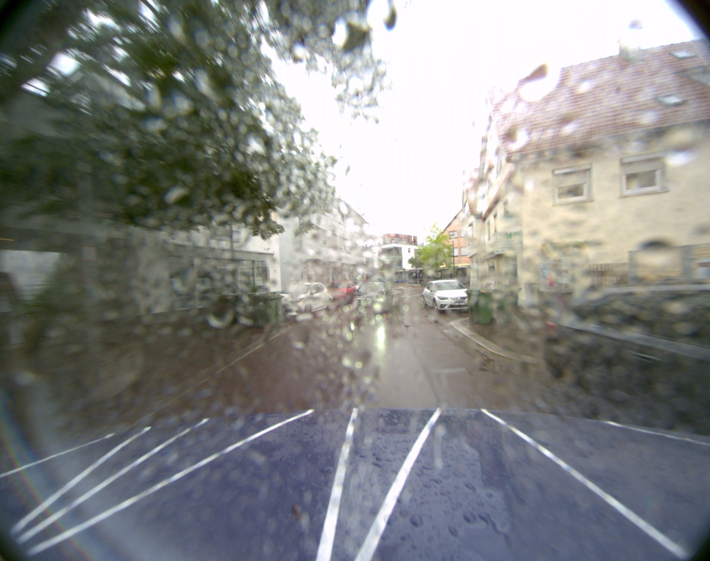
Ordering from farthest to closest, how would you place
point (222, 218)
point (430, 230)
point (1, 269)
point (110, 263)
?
point (430, 230), point (1, 269), point (110, 263), point (222, 218)

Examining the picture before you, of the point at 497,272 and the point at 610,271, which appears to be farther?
the point at 497,272

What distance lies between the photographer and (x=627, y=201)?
8.37 m

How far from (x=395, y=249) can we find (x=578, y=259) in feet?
183

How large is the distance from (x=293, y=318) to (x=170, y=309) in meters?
4.87

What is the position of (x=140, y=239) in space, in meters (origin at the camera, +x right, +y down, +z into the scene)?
(-7.67, -1.56, 8.85)

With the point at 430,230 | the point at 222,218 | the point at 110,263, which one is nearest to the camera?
the point at 222,218

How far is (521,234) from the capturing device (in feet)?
31.6

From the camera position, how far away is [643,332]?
2128 mm

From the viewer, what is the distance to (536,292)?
9276 millimetres

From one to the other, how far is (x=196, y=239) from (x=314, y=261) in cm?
998

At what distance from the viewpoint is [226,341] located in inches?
273

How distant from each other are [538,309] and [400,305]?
25.2ft

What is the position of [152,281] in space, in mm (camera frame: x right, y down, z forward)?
(-7516, -65, 9212)

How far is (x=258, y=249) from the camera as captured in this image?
1392 cm

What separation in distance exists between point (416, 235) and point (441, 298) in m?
63.3

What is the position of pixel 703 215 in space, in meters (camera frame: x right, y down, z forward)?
(10.76, -2.10, 7.74)

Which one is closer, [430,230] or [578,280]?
[578,280]

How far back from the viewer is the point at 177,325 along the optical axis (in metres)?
9.67

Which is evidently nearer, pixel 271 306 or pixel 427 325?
pixel 271 306

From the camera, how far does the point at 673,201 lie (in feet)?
26.1

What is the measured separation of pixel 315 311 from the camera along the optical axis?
11201 mm

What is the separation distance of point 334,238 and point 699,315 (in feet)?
73.2
